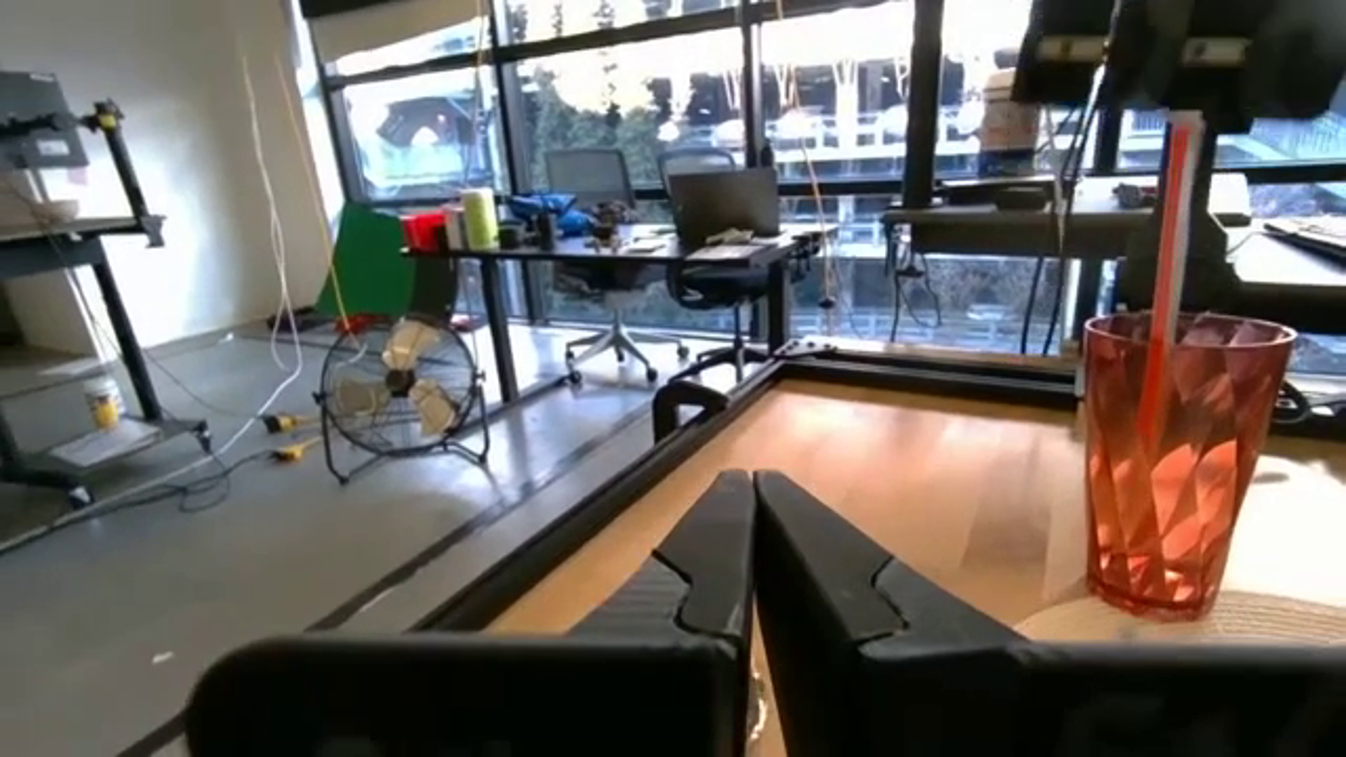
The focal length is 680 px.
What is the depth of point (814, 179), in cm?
332.2
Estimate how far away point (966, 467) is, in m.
0.56
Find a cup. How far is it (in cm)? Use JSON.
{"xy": [1166, 482], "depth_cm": 35.5}
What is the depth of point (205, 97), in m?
4.19
